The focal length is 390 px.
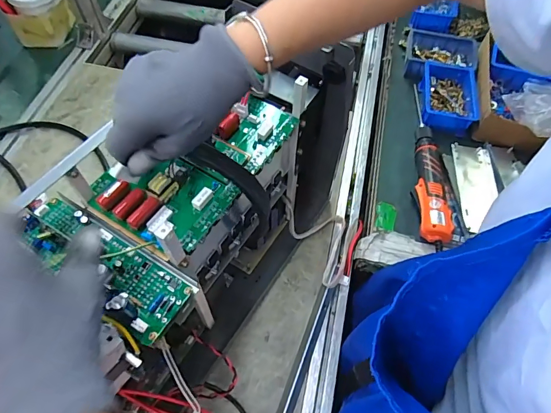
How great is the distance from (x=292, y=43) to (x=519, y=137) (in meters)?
0.576

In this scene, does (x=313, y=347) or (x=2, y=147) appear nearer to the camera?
(x=313, y=347)

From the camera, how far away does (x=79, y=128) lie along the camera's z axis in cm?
76.9

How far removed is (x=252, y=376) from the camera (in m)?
0.540

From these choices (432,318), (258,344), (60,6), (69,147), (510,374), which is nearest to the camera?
(510,374)

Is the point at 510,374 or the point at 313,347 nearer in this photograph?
the point at 510,374

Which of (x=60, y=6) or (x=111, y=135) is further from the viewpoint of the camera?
(x=60, y=6)

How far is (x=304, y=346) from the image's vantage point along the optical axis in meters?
0.566

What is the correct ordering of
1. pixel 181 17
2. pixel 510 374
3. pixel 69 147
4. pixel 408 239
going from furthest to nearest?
pixel 181 17, pixel 69 147, pixel 408 239, pixel 510 374

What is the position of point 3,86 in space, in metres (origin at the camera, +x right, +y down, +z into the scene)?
(-0.563, -0.249, 0.821)

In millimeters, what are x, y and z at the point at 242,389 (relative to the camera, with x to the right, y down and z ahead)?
(-44, 251, 533)

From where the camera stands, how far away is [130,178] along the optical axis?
35.4 centimetres

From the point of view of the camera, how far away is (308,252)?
25.15 inches

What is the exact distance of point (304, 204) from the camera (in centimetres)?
67.4

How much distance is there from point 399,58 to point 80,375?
86.9cm

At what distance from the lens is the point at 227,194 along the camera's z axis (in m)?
0.400

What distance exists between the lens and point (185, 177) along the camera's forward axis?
402mm

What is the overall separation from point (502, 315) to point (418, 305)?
0.048 m

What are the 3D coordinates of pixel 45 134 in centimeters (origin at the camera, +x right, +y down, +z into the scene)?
(-44.3, -13.9, 76.1)

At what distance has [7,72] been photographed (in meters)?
0.840

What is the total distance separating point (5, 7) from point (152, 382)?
831 millimetres

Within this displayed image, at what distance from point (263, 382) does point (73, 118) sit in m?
0.621

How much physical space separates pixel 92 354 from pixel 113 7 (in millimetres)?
1016
